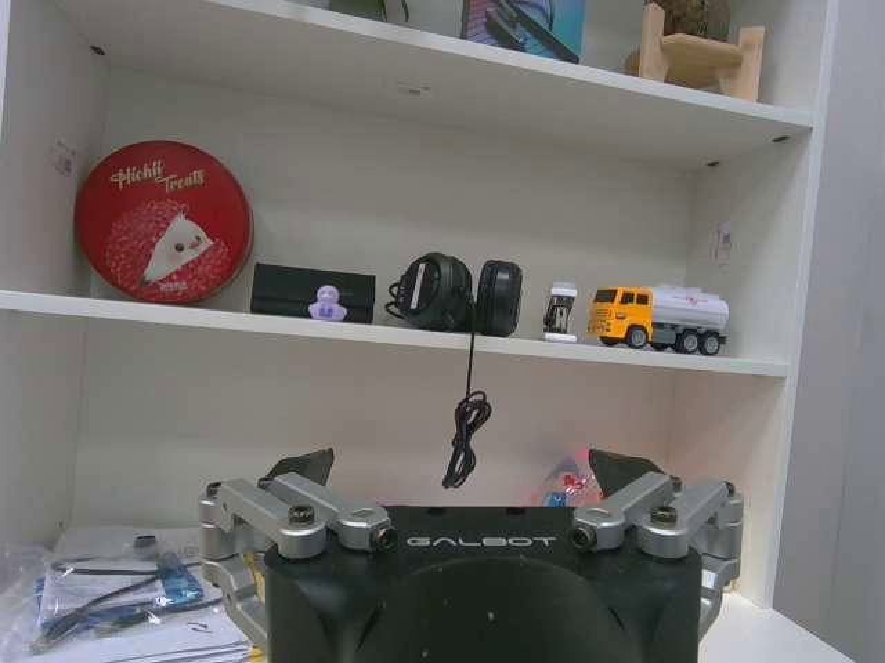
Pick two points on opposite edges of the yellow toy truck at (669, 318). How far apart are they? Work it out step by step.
Physical span ≈ 20.8 cm
Edge pixels: (589, 311), (728, 324)
Span in the image = √((728 - 589)² + (324 - 311)²) = 140 px
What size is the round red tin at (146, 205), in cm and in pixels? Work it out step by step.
Physical span ≈ 22.2 cm
Edge pixels: (101, 160), (226, 284)
Span in the image = √((226 - 101)² + (284 - 160)²) = 176 px
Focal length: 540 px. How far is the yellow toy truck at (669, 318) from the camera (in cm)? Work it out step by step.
Depth = focal length · physical span / span in the image = 540 · 20.8 / 140 = 80.2 cm
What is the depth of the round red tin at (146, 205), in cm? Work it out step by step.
Depth = focal length · physical span / span in the image = 540 · 22.2 / 176 = 68.1 cm
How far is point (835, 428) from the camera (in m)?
1.057
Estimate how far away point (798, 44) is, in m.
0.764
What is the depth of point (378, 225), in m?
0.845
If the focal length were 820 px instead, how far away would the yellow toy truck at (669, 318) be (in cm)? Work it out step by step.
Depth = focal length · physical span / span in the image = 820 · 20.8 / 140 = 121.8 cm
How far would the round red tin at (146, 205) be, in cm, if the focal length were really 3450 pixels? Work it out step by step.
Depth = focal length · physical span / span in the image = 3450 · 22.2 / 176 = 435.2 cm
